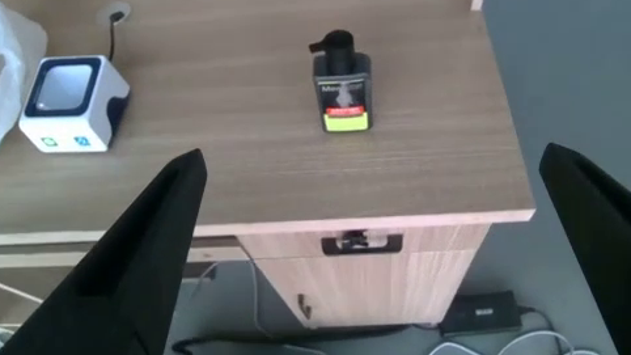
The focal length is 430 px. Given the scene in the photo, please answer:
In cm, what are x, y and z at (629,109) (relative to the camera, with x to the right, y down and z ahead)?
(103.7, -22.5, 135.2)

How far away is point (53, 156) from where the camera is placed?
0.577 metres

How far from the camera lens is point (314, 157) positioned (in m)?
0.520

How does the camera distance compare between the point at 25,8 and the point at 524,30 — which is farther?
the point at 524,30

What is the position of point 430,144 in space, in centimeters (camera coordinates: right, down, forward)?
(13.9, -3.9, 50.9)

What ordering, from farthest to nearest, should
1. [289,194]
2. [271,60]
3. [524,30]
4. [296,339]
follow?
1. [524,30]
2. [296,339]
3. [271,60]
4. [289,194]

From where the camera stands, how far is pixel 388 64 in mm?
588

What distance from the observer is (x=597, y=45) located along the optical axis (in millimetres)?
1505

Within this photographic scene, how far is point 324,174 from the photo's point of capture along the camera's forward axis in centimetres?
50.6

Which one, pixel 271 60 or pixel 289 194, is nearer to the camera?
pixel 289 194

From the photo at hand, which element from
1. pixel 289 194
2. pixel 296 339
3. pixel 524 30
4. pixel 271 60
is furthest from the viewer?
pixel 524 30

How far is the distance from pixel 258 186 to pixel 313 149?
8.0cm

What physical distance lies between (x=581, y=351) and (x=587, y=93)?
2.828 ft

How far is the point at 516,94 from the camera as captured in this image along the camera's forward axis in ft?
4.693

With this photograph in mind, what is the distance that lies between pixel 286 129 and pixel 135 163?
19.5cm

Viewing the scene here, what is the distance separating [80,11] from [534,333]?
47.17 inches

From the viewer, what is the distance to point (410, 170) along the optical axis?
1.618 ft

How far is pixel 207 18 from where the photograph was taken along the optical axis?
68.9 cm

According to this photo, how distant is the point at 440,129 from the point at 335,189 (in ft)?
0.497

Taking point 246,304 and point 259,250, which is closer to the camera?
point 259,250

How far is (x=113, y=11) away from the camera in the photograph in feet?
2.392

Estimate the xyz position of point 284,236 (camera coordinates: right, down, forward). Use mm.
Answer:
(-38, 76, 551)

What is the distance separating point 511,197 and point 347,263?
0.264m
